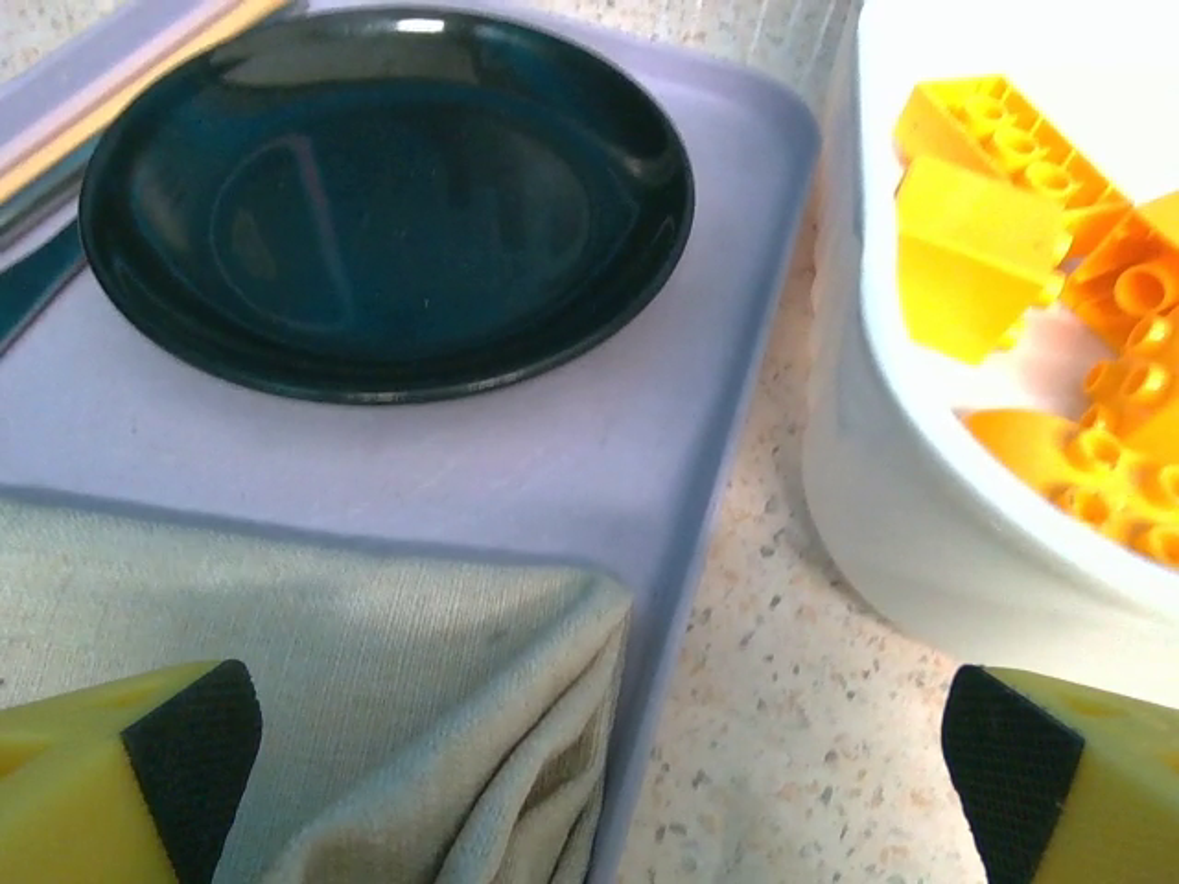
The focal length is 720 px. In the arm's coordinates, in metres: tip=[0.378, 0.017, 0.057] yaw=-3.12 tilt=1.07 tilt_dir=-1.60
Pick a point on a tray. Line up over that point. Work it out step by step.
Tray: pixel (592, 465)
Going straight down, the gripper lands at: (584, 743)
Gap right in the image ≈ 0.002 m
Gap up in the image ≈ 0.062 m
Image right, in the arm's axes = (cos(yaw), sin(yaw)) = (cos(-3.12), sin(-3.12)) = (-1.000, -0.022)
Image up, in the arm's axes = (-sin(yaw), cos(yaw)) = (0.022, -1.000)
Move = gap right × image right + gap up × image up = 0.002 × (-1.000, -0.022) + 0.062 × (0.022, -1.000) = (-0.001, -0.062) m
Target = tip + move = (0.378, 0.017) + (-0.001, -0.062) = (0.377, -0.045) m
Length of the move = √((-0.001)² + (-0.062)²) = 0.062 m
Already lined up (within 0.02 m)? 0.062 ≥ 0.02, so no
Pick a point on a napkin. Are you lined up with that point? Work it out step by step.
Napkin: pixel (439, 691)
Going straight down, the gripper lands at: (584, 743)
Gap right in the image ≈ -0.024 m
Gap up in the image ≈ 0.008 m
Image right, in the arm's axes = (cos(yaw), sin(yaw)) = (cos(-3.12), sin(-3.12)) = (-1.000, -0.022)
Image up, in the arm's axes = (-sin(yaw), cos(yaw)) = (0.022, -1.000)
Move = gap right × image right + gap up × image up = -0.024 × (-1.000, -0.022) + 0.008 × (0.022, -1.000) = (0.024, -0.007) m
Target = tip + move = (0.378, 0.017) + (0.024, -0.007) = (0.402, 0.010) m
Length of the move = √(0.024² + (-0.007)²) = 0.025 m
Lined up (within 0.02 m)? 0.025 ≥ 0.02, so no
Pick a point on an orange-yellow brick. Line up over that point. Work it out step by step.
Orange-yellow brick: pixel (977, 124)
Going straight down, the gripper lands at: (584, 743)
Gap right in the image ≈ 0.108 m
Gap up in the image ≈ 0.164 m
Image right, in the arm's axes = (cos(yaw), sin(yaw)) = (cos(-3.12), sin(-3.12)) = (-1.000, -0.022)
Image up, in the arm's axes = (-sin(yaw), cos(yaw)) = (0.022, -1.000)
Move = gap right × image right + gap up × image up = 0.108 × (-1.000, -0.022) + 0.164 × (0.022, -1.000) = (-0.104, -0.166) m
Target = tip + move = (0.378, 0.017) + (-0.104, -0.166) = (0.274, -0.149) m
Length of the move = √((-0.104)² + (-0.166)²) = 0.196 m
Already lined up (within 0.02 m)? 0.196 ≥ 0.02, so no
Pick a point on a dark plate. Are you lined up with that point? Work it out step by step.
Dark plate: pixel (358, 203)
Going straight down, the gripper lands at: (584, 743)
Gap right in the image ≈ -0.061 m
Gap up in the image ≈ 0.131 m
Image right, in the arm's axes = (cos(yaw), sin(yaw)) = (cos(-3.12), sin(-3.12)) = (-1.000, -0.022)
Image up, in the arm's axes = (-sin(yaw), cos(yaw)) = (0.022, -1.000)
Move = gap right × image right + gap up × image up = -0.061 × (-1.000, -0.022) + 0.131 × (0.022, -1.000) = (0.064, -0.130) m
Target = tip + move = (0.378, 0.017) + (0.064, -0.130) = (0.442, -0.113) m
Length of the move = √(0.064² + (-0.130)²) = 0.145 m
Lined up (within 0.02 m)? 0.145 ≥ 0.02, so no
